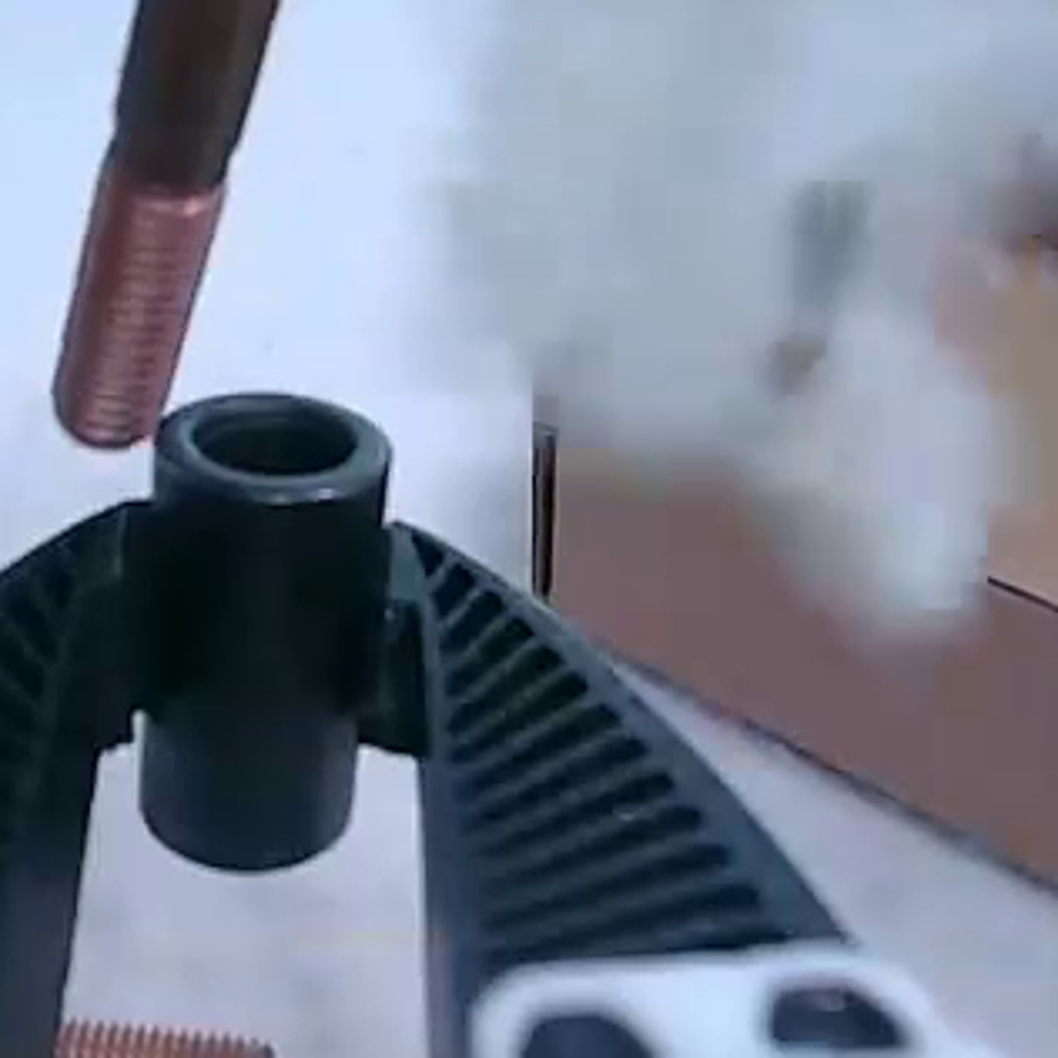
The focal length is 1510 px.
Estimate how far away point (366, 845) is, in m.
0.191
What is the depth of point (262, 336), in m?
0.303
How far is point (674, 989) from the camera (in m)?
0.075
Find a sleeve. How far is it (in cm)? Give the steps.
Pixel: (256, 674)
Edge pixels: (266, 393), (266, 872)
Apparent span = 872 - 393 = 479 px
Actual span ≈ 4.1 cm
Distance from the camera = focal length · actual span / apparent span = 1510 · 4.1 / 479 = 12.9 cm
